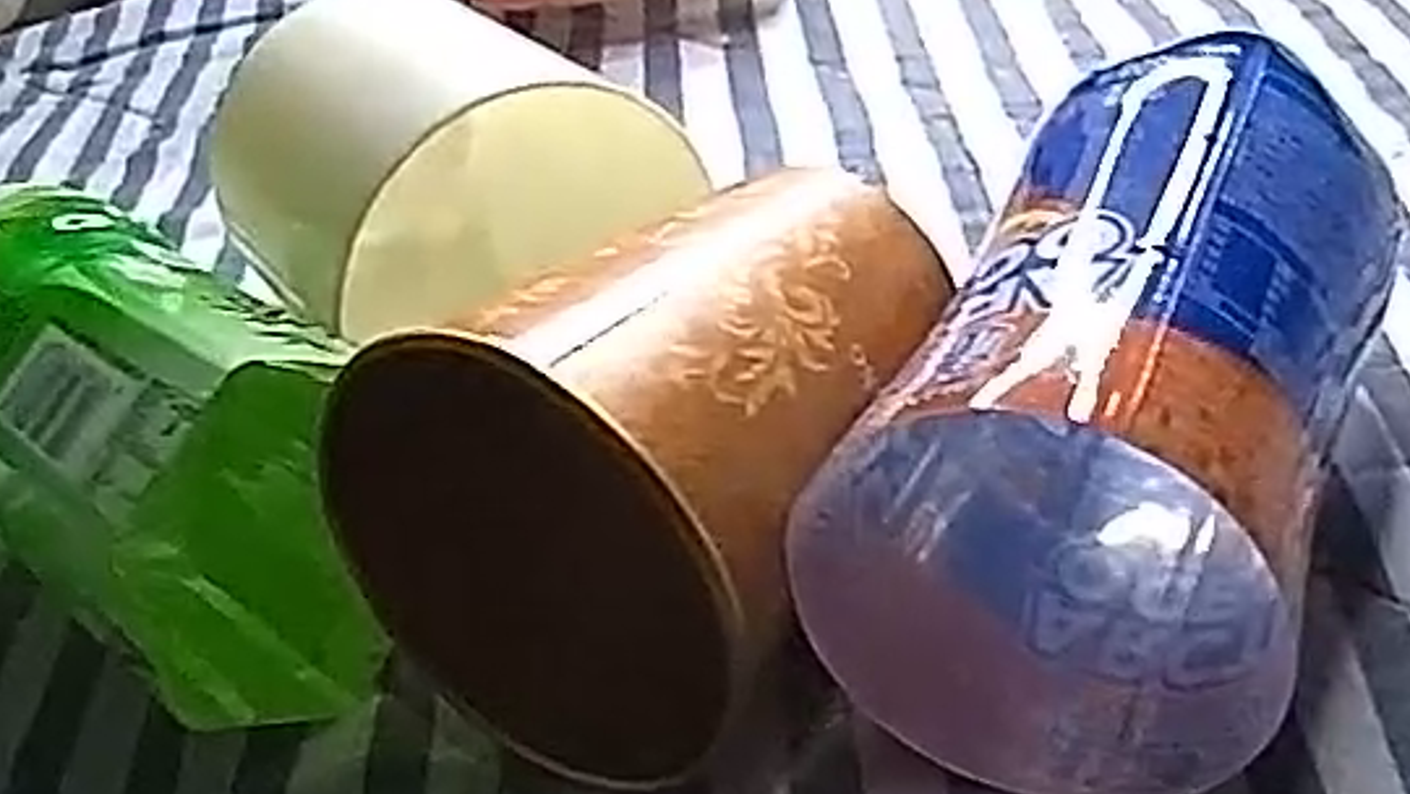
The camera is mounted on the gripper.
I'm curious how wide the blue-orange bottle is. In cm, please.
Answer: 5.5cm
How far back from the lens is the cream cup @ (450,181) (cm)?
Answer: 25.7cm
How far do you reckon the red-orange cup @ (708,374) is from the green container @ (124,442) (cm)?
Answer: 8.6cm
